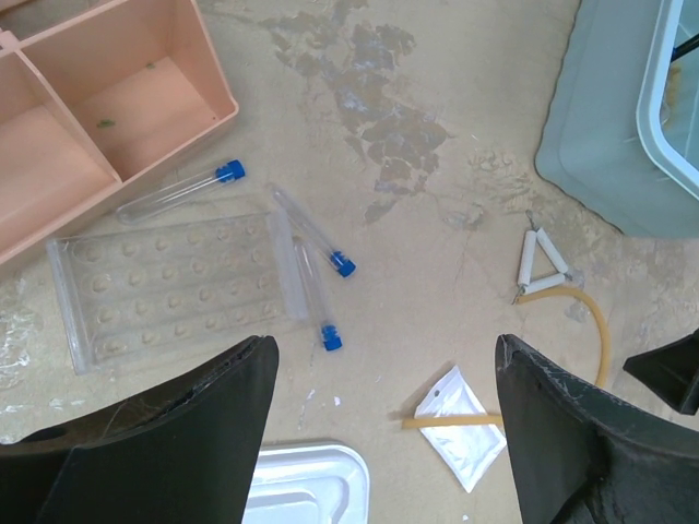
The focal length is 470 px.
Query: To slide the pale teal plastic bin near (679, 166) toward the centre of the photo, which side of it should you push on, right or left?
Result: right
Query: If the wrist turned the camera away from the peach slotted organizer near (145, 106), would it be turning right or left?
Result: right
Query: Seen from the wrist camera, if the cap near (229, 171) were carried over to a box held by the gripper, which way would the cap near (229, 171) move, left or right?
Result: right
